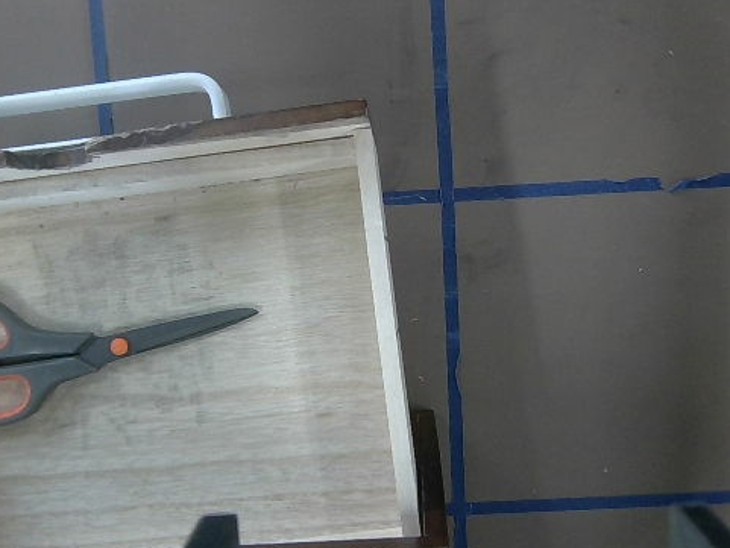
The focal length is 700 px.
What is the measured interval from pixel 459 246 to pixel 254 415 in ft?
0.64

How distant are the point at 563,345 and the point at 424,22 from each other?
0.26 metres

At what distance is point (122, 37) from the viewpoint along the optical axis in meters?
0.51

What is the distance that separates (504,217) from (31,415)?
0.33 metres

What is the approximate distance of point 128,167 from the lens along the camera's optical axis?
37.4 centimetres

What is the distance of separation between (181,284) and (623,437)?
34.0 centimetres

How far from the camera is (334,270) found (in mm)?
404

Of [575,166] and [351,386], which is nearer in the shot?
[351,386]

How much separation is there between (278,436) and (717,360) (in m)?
0.33

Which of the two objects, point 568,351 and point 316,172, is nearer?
point 316,172

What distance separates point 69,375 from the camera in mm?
408

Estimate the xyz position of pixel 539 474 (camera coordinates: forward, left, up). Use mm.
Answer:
(529, -132, -152)

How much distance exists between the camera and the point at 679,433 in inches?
20.36

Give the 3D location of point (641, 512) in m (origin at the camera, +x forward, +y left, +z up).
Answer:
(0.527, -0.210, -0.182)

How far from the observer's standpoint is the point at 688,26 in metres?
0.48

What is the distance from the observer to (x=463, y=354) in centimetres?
52.1

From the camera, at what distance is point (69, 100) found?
0.39 meters

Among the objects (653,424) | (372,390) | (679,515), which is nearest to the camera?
(679,515)

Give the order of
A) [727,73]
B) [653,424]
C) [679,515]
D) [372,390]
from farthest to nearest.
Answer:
[653,424] > [727,73] > [372,390] > [679,515]

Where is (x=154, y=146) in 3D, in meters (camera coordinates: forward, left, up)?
(0.348, 0.103, 0.062)

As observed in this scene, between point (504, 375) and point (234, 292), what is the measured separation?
222mm

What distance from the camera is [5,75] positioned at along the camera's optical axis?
1.705 feet
